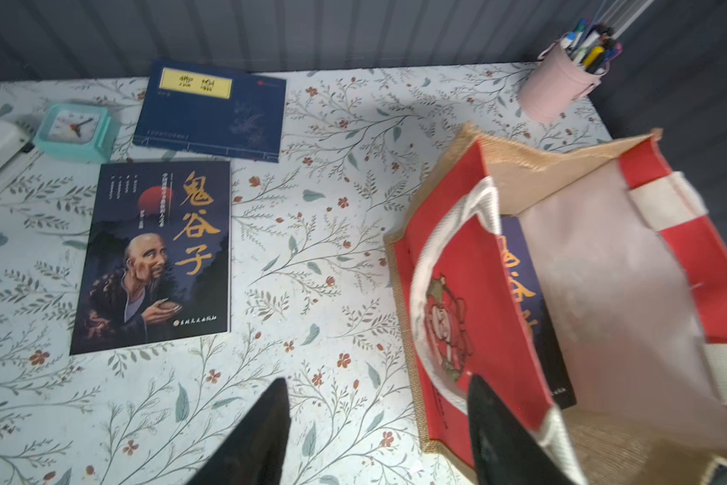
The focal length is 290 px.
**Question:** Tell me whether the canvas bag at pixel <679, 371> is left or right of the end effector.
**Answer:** right

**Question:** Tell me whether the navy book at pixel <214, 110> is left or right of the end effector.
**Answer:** left

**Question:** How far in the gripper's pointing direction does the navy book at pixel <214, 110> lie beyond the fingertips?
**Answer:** approx. 38 centimeters

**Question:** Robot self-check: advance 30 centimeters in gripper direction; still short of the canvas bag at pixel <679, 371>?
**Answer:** nope

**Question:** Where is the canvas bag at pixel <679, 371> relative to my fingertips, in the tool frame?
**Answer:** right by 28 centimeters; down by 14 centimeters; forward by 12 centimeters

